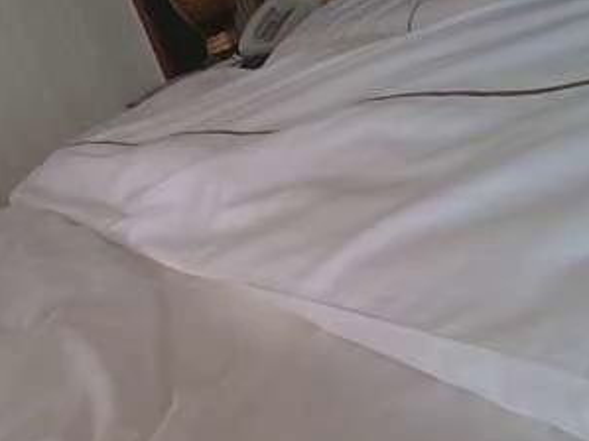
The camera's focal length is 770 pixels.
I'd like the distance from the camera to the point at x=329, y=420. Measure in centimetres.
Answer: approximately 42.4 cm
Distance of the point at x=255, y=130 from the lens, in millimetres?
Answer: approximately 762 mm
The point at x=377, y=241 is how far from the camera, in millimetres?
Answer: approximately 496 mm
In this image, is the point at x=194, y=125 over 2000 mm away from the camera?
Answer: no
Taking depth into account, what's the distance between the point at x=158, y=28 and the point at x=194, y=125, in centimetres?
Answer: approximately 258.4 cm
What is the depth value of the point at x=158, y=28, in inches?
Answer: approximately 132.2 in
